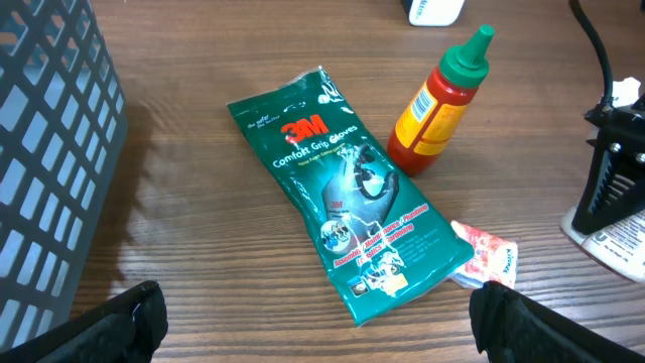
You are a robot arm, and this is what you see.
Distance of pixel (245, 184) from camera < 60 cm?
Yep.

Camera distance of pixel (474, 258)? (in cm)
It's about 32.8 cm away.

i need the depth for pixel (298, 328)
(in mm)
I'd say 301 mm.

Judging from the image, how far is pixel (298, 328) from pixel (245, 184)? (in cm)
About 16.1 cm, straight-line.

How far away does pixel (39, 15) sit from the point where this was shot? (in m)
Depth: 0.208 m.

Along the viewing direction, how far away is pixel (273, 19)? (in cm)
51.2 cm, roughly.

